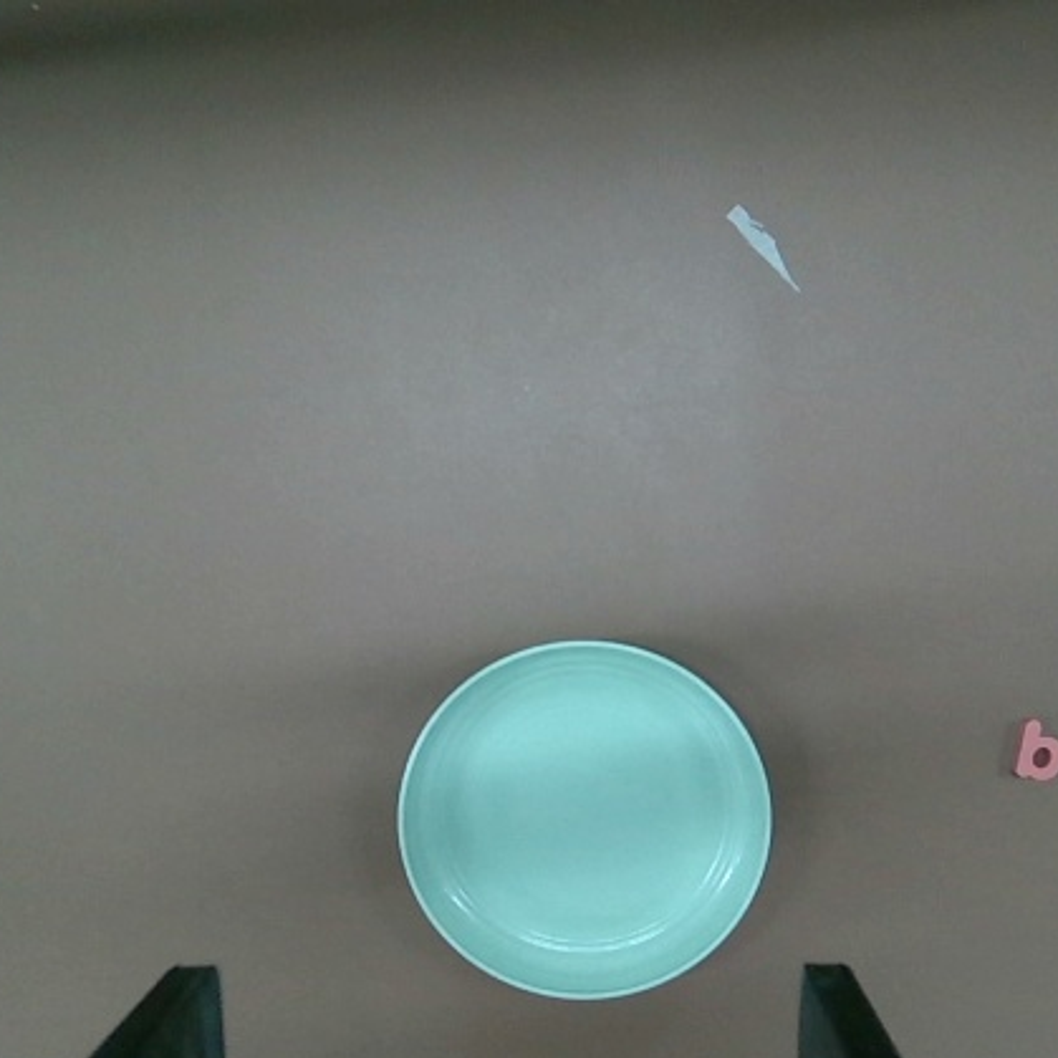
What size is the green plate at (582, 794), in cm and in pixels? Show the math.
True size ~ 19.7 cm
Edge pixels: (400, 820), (768, 820)
Size in the image = 768 - 400 = 368 px
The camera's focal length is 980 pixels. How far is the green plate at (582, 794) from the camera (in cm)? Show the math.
Depth = focal length * true size / size in the image = 980 * 19.7 / 368 = 52.5 cm
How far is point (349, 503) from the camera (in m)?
0.525
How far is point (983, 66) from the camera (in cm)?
49.6
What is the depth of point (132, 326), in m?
0.514
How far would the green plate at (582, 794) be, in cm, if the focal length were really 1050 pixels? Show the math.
Depth = focal length * true size / size in the image = 1050 * 19.7 / 368 = 56.2 cm
